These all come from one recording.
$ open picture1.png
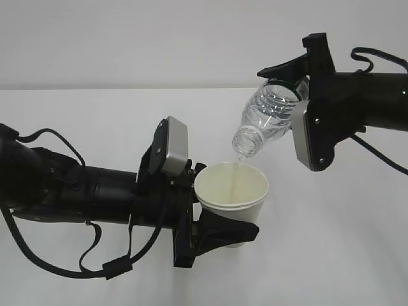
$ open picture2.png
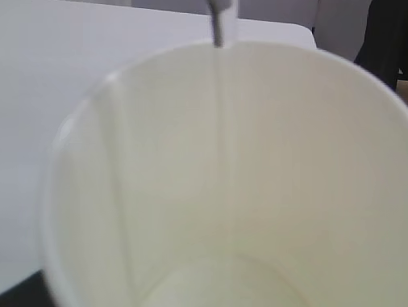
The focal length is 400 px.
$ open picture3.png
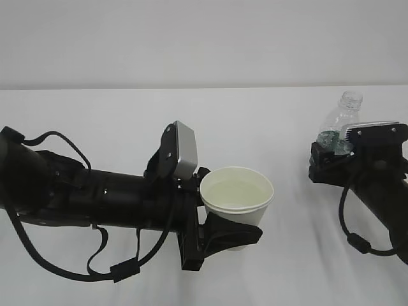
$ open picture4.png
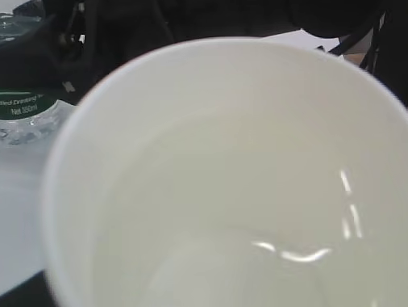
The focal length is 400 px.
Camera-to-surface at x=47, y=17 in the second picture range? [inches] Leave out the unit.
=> 20.8
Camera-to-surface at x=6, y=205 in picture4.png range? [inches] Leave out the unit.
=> 11.2
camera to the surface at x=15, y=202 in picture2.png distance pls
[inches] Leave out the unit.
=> 11.3
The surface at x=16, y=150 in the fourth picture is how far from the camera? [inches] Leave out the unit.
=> 12.8
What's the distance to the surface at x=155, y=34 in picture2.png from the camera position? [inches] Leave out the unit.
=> 20.1
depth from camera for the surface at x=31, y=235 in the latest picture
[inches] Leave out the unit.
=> 10.5
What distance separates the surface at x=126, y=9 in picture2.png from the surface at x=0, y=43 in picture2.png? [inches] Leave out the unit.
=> 7.1
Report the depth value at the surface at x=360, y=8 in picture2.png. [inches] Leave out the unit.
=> 60.8
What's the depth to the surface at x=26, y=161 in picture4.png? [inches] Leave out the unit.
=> 12.5
